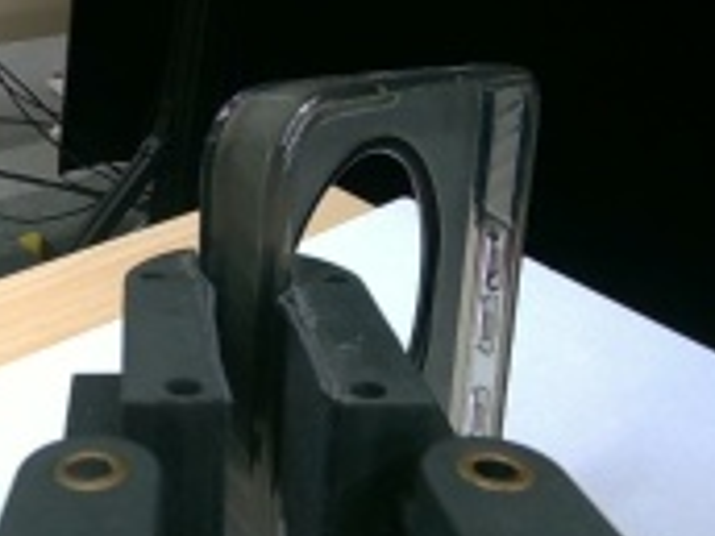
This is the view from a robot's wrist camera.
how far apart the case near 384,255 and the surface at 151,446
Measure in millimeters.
576
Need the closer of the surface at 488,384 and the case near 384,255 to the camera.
surface at 488,384
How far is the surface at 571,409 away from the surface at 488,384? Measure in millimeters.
389
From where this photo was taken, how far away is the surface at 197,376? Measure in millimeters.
81
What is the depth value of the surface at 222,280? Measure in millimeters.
108
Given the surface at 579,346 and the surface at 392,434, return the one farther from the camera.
surface at 579,346
